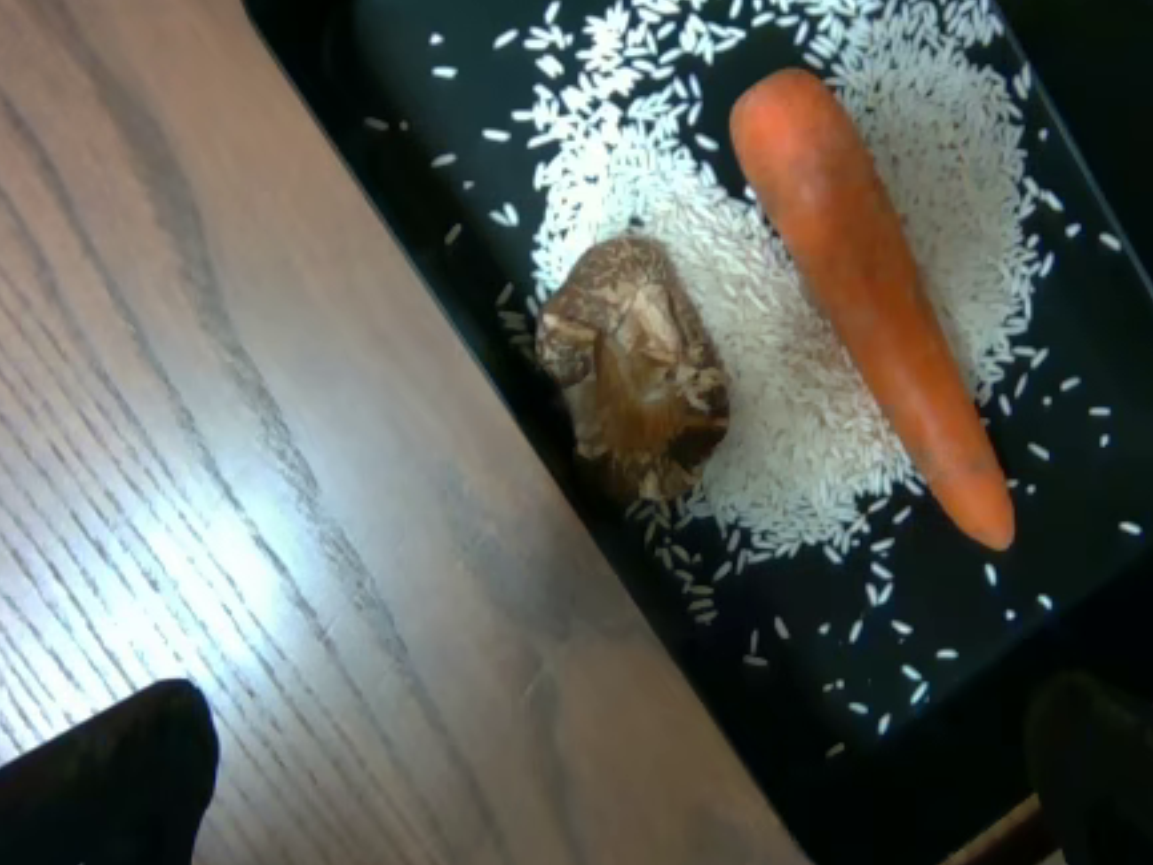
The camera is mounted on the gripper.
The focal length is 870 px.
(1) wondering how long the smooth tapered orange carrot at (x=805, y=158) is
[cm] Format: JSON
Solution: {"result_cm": 13.7}
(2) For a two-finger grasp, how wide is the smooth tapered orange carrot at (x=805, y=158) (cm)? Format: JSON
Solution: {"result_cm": 2.3}
